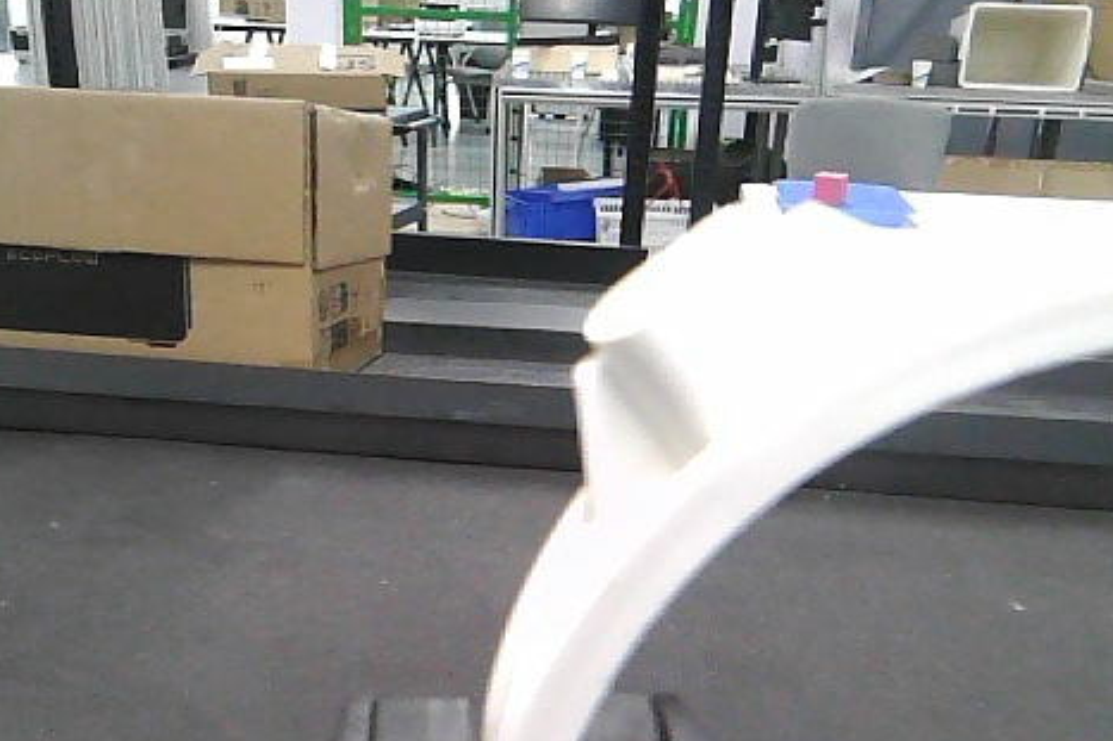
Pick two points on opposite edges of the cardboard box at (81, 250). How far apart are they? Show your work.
Actual span ≈ 22.3 cm
Endpoints: (75, 348), (91, 93)
Apparent span = √((91 - 75)² + (348 - 93)²) = 256 px
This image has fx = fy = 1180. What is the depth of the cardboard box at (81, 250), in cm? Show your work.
Depth = focal length × actual span / apparent span = 1180 × 22.3 / 256 = 102.8 cm
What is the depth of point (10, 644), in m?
0.75
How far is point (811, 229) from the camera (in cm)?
10.1
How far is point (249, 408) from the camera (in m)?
1.02
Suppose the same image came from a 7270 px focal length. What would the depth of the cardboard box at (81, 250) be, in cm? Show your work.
Depth = focal length × actual span / apparent span = 7270 × 22.3 / 256 = 633.3 cm
